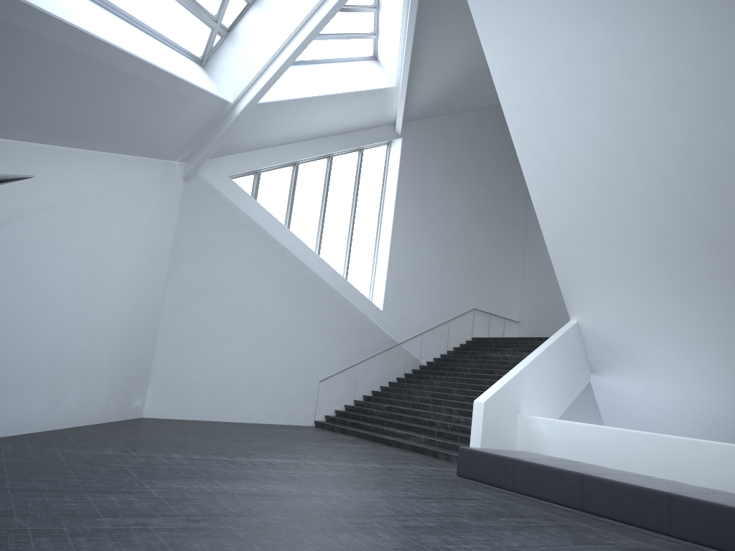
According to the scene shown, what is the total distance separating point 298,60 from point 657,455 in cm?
1202

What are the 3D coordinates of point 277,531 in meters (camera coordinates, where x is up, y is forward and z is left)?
(-2.17, 5.39, 0.76)

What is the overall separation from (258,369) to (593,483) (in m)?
10.7

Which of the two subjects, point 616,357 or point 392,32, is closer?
point 392,32

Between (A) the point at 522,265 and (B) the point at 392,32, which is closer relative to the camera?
(B) the point at 392,32

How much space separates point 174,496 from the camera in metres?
6.27

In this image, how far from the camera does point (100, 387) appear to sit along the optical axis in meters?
11.9

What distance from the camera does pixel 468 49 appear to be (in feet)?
61.9

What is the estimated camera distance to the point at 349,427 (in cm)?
1705

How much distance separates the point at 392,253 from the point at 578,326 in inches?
250

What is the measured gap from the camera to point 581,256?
49.7 ft

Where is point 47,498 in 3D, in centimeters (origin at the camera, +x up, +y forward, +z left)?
(-194, 554, 279)

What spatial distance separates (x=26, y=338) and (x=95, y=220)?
254 centimetres

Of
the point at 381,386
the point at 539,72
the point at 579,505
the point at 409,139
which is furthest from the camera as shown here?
the point at 409,139

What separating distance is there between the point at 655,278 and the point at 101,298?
11.2m

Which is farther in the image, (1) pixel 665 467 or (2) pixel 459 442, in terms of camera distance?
(2) pixel 459 442

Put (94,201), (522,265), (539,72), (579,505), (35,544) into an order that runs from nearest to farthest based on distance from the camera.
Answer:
(35,544) → (579,505) → (94,201) → (539,72) → (522,265)

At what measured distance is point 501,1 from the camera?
1165 centimetres

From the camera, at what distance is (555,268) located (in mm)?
16410

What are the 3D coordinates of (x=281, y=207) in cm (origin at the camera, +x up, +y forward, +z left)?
(194, 1817, 247)

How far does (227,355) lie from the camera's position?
1598cm

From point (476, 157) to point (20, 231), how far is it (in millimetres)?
18668

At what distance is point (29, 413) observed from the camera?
31.0 feet
